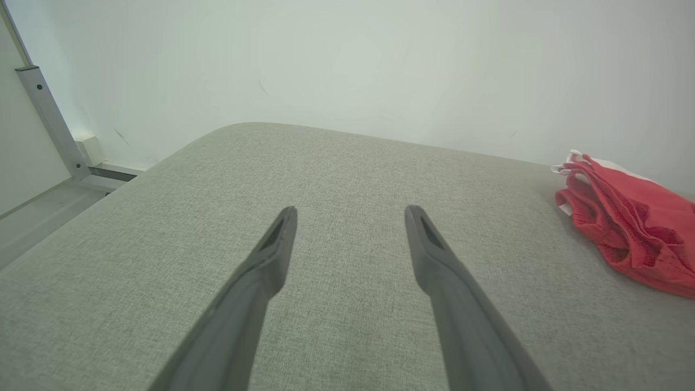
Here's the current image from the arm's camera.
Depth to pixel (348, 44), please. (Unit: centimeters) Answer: 54.3 centimeters or so.
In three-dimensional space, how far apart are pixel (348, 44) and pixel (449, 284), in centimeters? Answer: It's about 59.4 centimeters.
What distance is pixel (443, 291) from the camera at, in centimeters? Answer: I'd estimate 7.3 centimeters.
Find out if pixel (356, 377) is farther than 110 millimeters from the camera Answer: Yep.
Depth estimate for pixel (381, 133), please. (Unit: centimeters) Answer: Looks like 63.5 centimeters.
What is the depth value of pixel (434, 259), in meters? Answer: It's roughly 0.080 meters from the lens.
